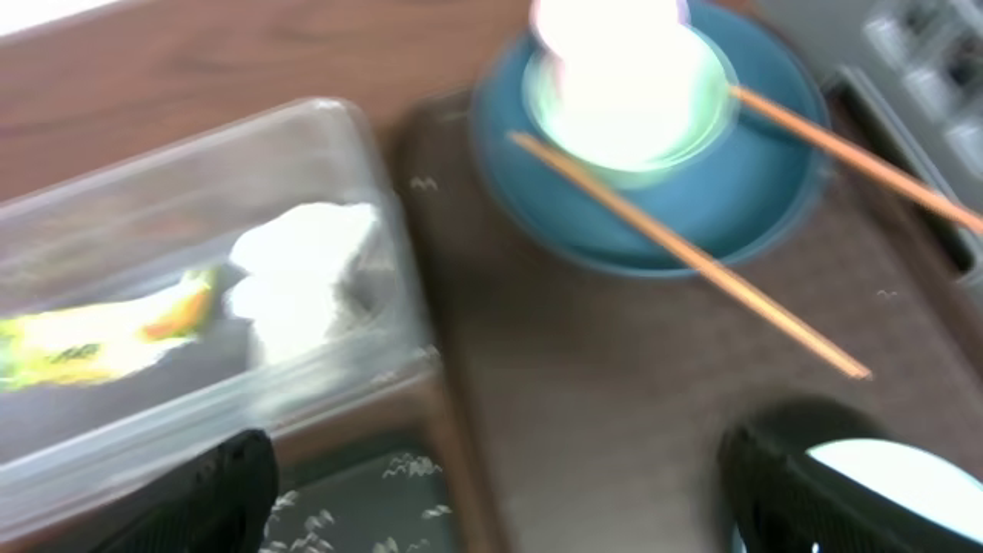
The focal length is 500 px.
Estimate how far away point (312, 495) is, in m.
0.28
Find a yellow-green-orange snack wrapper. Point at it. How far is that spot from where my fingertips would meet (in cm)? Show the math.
Where the fingertips would meet: at (489, 454), depth ≈ 9.5 cm
Yellow-green-orange snack wrapper: at (86, 344), depth ≈ 30.3 cm
Forward = object depth − fingertip depth = 30.3 − 9.5 = 20.8 cm
Right of the fingertips ≈ -25.0 cm
Down from the fingertips ≈ 0.7 cm
Straight-line distance = √(forward² + right² + down²) = √(20.8² + (-25.0)² + 0.7²) = 32.5 cm
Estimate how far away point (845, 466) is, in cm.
23.1
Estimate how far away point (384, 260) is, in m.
0.33
